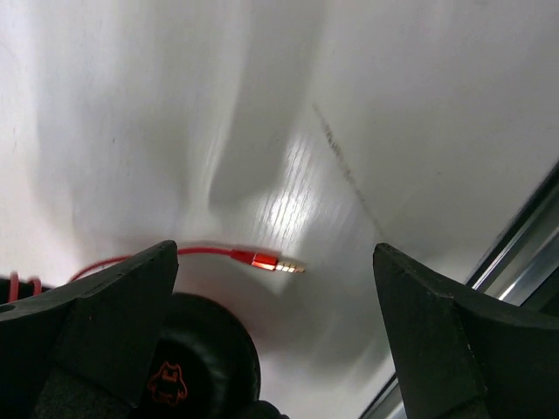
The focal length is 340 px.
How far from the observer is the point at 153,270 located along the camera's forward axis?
12.3 centimetres

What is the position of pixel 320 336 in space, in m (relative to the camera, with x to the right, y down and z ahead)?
(0.018, 0.071, 0.189)

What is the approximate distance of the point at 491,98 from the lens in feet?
0.378

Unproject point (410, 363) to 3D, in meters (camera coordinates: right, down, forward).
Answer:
(0.038, 0.049, 0.106)

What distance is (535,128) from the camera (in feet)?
0.380

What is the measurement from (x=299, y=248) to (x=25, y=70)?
0.513ft

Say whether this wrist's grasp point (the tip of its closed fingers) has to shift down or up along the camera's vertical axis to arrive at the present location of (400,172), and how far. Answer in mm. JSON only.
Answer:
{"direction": "up", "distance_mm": 33}

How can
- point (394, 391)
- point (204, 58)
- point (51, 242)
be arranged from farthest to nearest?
1. point (51, 242)
2. point (394, 391)
3. point (204, 58)

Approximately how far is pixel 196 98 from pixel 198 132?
15mm

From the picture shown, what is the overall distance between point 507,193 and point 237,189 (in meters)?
0.111

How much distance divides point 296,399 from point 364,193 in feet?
0.503

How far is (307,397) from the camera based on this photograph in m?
0.216

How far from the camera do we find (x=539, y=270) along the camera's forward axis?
0.137 m

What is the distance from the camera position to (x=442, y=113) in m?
0.122

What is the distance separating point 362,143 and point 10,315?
118mm

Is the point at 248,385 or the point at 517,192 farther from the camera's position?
the point at 248,385

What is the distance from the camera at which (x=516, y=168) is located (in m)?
0.123

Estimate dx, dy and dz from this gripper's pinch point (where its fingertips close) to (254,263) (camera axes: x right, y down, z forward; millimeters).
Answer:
(-11, 10, 27)

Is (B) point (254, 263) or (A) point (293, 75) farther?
(B) point (254, 263)

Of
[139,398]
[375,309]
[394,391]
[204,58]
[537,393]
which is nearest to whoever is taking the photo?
[537,393]

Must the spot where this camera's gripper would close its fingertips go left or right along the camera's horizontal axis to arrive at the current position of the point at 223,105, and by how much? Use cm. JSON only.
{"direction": "left", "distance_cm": 2.1}

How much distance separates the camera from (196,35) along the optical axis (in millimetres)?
133

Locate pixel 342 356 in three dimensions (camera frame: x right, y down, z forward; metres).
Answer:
(0.031, 0.084, 0.191)

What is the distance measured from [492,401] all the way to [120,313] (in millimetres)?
95

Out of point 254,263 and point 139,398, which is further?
point 254,263

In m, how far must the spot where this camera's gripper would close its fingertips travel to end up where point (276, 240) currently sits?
0.018

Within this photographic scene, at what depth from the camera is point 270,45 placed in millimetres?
127
